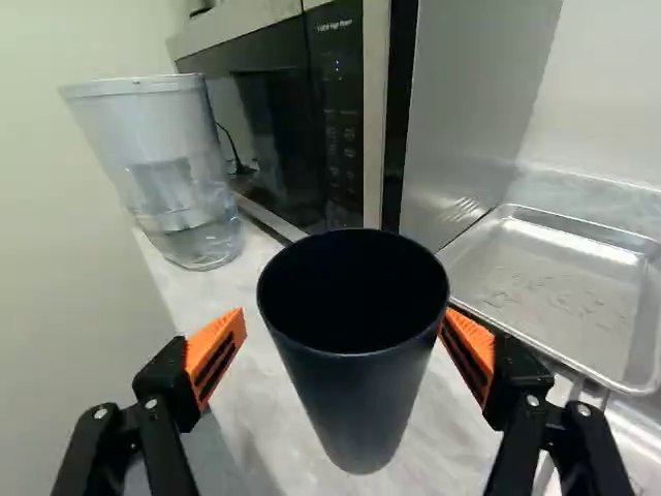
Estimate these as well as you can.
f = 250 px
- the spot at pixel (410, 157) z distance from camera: 21.9 centimetres
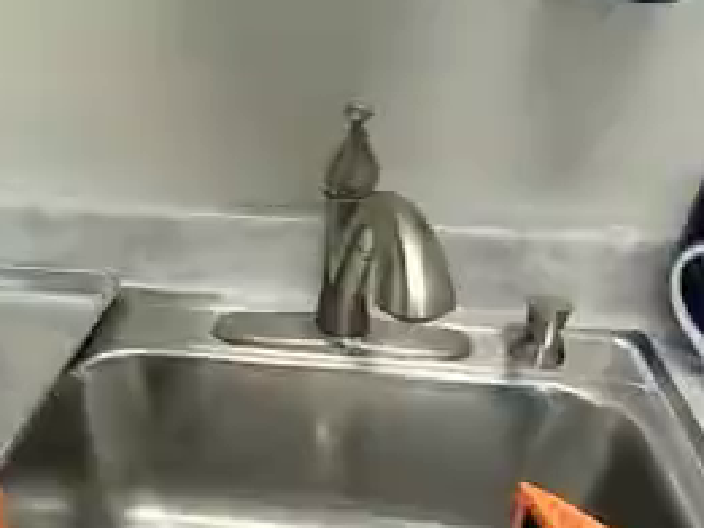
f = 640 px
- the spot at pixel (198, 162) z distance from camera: 70.5 centimetres
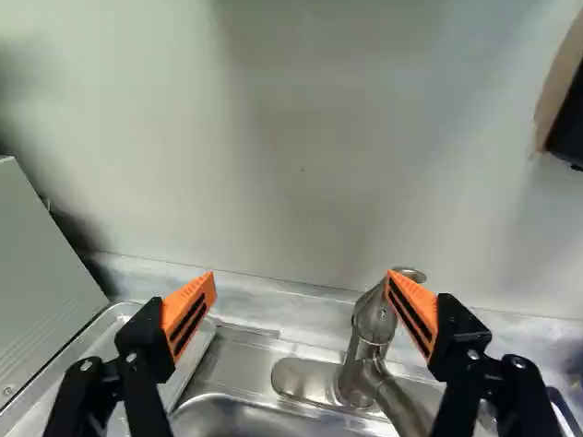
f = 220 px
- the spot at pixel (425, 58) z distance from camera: 20.3 centimetres
